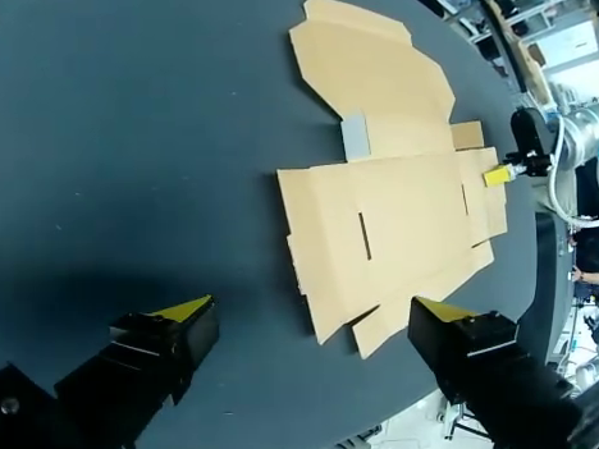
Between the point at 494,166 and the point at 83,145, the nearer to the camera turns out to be the point at 83,145.
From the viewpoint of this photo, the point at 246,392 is eighteen centimetres away.
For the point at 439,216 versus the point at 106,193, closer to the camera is the point at 106,193.
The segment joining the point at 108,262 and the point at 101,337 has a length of five centimetres.
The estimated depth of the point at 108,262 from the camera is fifteen centimetres.
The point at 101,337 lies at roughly fourteen centimetres from the camera.
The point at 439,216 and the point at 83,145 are thirty-five centimetres apart.
